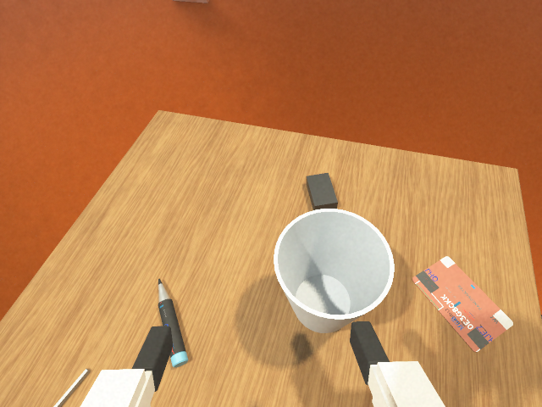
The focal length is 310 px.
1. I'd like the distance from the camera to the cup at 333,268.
That's 32.9 cm.
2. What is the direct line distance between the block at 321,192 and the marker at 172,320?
22.7 cm or so.
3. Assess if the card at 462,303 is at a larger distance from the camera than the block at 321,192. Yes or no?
No
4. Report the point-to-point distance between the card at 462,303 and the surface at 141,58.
That's roughly 225.3 cm.
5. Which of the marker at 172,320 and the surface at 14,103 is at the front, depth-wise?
The closer one is the marker at 172,320.
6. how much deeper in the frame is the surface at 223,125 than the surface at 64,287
The surface at 223,125 is 14.0 cm farther back.
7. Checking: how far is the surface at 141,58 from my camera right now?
Roughly 201.5 cm from the viewpoint.
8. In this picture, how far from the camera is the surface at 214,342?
Approximately 31.7 cm.
